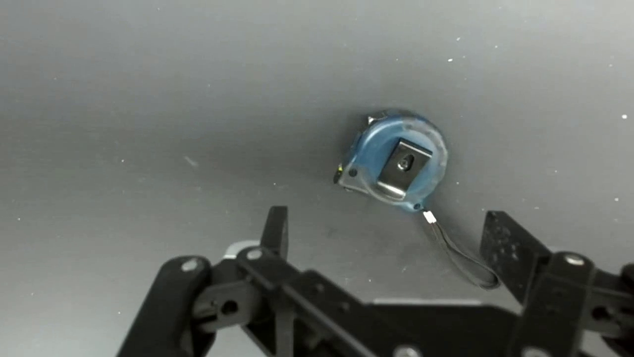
> Measure the width of the tape at <379, 149> from the image. Measure in centimetres. No need to be exact. Leave out the unit.
6
> Camera-to-tape at <379, 149> range? Measure in centimetres. No need to be exact. Leave out the unit.
22
